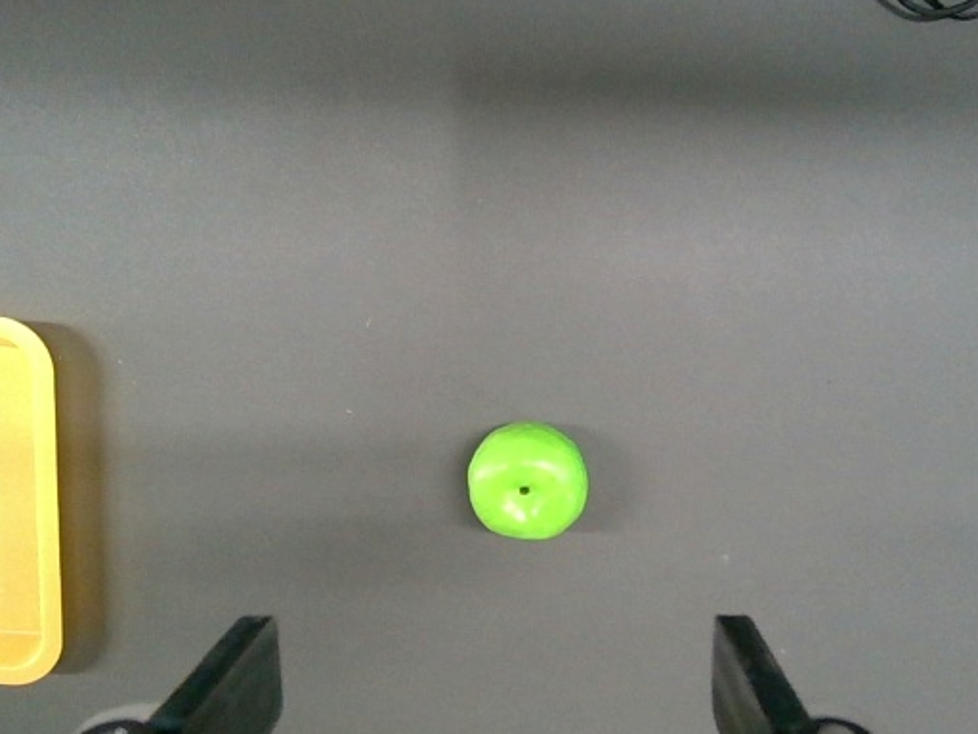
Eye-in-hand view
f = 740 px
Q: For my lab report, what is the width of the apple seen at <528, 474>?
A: 7.6 cm, roughly.
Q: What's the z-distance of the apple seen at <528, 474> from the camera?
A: The camera is 46.5 cm from the apple seen at <528, 474>.
